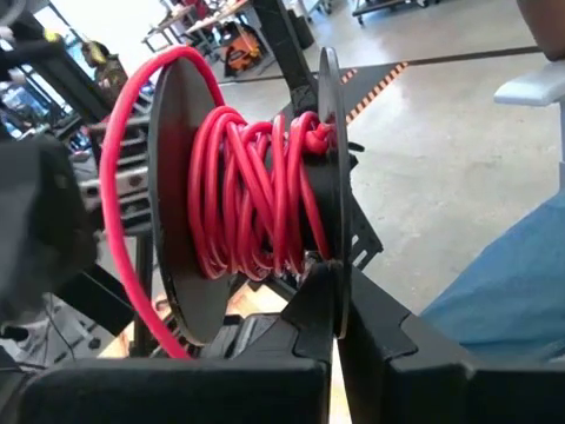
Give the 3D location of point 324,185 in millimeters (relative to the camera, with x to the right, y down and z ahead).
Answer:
(11, -7, 102)

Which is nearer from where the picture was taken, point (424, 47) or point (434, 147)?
point (434, 147)

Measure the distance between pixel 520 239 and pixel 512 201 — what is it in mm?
929

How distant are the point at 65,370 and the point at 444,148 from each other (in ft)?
6.389

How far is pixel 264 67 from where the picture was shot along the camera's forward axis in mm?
4687

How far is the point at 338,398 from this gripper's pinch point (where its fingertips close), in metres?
0.351

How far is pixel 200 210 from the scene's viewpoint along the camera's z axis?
0.105 meters

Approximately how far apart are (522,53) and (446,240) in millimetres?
1304

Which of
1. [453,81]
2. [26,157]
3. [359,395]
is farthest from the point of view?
[453,81]

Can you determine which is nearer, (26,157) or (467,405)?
(467,405)

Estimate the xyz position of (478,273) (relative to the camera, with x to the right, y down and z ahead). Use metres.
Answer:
(0.303, 0.096, 0.571)

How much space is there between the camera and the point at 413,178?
69.30 inches

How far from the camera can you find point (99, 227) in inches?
6.70

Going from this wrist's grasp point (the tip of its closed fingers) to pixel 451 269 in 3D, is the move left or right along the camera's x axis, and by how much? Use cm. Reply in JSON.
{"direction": "right", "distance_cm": 57.5}

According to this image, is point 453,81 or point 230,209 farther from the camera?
point 453,81

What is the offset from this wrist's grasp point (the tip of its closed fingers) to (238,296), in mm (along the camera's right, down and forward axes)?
(-87, 117, 517)

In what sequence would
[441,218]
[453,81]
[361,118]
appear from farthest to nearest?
[361,118], [453,81], [441,218]

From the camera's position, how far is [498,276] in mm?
543

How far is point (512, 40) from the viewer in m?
2.116

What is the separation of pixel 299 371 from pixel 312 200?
0.233ft

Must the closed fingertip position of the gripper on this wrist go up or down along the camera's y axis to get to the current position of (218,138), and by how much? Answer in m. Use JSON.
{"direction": "up", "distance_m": 0.041}

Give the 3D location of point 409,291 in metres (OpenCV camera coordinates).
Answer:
(0.451, 0.283, 1.333)

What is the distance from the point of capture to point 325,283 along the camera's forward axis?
0.292 ft

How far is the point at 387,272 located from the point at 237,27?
426.6 cm

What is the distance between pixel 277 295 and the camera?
1.903ft

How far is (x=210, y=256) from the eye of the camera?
4.31 inches

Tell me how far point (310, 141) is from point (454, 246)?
4.603ft
